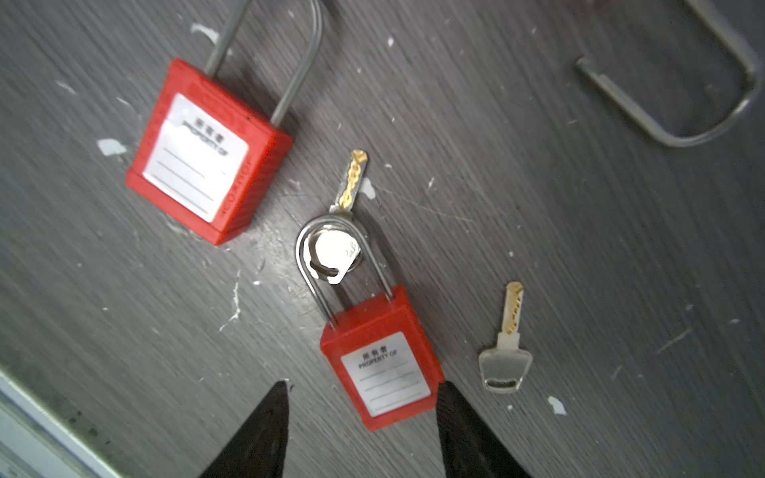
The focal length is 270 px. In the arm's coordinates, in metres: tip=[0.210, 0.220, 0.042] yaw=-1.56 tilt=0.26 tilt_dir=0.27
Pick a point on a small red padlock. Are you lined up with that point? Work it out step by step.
Small red padlock: at (375, 345)
Going straight down, the gripper lands at: (364, 366)
Offset right in the picture ≈ 0.004 m
Offset up in the picture ≈ 0.009 m
Picture right, in the arm's axes = (cos(yaw), sin(yaw)) = (cos(-1.56), sin(-1.56)) = (0.011, -1.000)
Picture up, in the arm's axes = (-sin(yaw), cos(yaw)) = (1.000, 0.011)
Move = offset right · picture right + offset up · picture up = 0.004 · (0.011, -1.000) + 0.009 · (1.000, 0.011) = (0.009, -0.004) m
New position = tip + move = (0.210, 0.220) + (0.009, -0.004) = (0.219, 0.216) m
Distance to move = √(0.009² + (-0.004)²) = 0.010 m
Lined up (within 0.02 m)? 0.010 < 0.02, so yes
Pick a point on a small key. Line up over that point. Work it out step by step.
Small key: at (503, 362)
Going straight down, the gripper lands at: (364, 366)
Offset right in the picture ≈ 0.063 m
Offset up in the picture ≈ -0.010 m
Picture right, in the arm's axes = (cos(yaw), sin(yaw)) = (cos(-1.56), sin(-1.56)) = (0.011, -1.000)
Picture up, in the arm's axes = (-sin(yaw), cos(yaw)) = (1.000, 0.011)
Move = offset right · picture right + offset up · picture up = 0.063 · (0.011, -1.000) + (-0.010) · (1.000, 0.011) = (-0.009, -0.063) m
New position = tip + move = (0.210, 0.220) + (-0.009, -0.063) = (0.201, 0.157) m
Distance to move = √((-0.009)² + (-0.063)²) = 0.064 m
Lined up before the move (within 0.02 m)? 0.064 ≥ 0.02, so no
